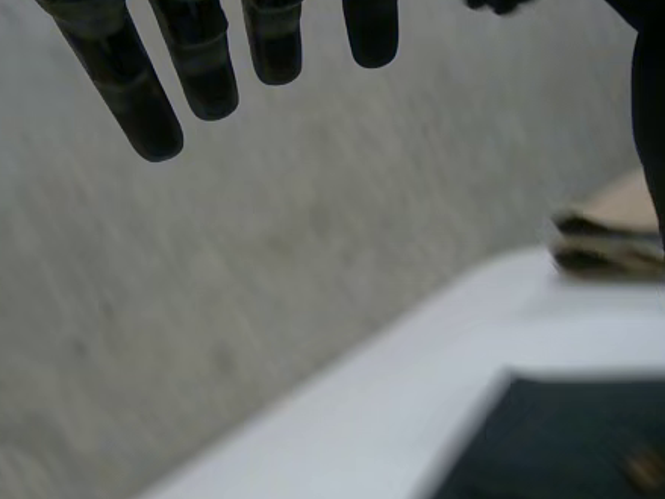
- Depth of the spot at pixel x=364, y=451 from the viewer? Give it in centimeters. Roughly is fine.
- 43 cm.
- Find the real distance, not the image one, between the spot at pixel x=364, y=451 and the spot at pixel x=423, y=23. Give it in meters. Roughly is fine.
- 0.66 m.
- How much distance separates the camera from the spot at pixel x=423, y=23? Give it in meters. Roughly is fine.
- 0.87 m.
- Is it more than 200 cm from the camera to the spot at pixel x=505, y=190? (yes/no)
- No.
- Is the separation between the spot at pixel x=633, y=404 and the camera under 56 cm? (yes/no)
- Yes.
